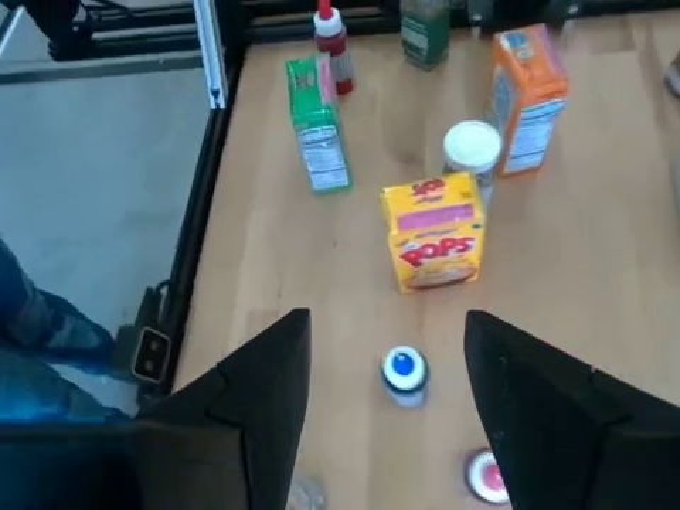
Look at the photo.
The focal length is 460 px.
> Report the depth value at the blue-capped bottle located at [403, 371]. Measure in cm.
Approx. 30.8 cm
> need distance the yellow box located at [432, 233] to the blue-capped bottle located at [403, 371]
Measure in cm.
Approx. 10.3 cm
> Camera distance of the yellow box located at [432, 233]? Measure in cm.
Approx. 33.8 cm
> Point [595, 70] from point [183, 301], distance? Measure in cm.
Approx. 51.3 cm
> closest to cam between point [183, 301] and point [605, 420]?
Point [605, 420]
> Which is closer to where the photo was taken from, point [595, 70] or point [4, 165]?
Point [595, 70]
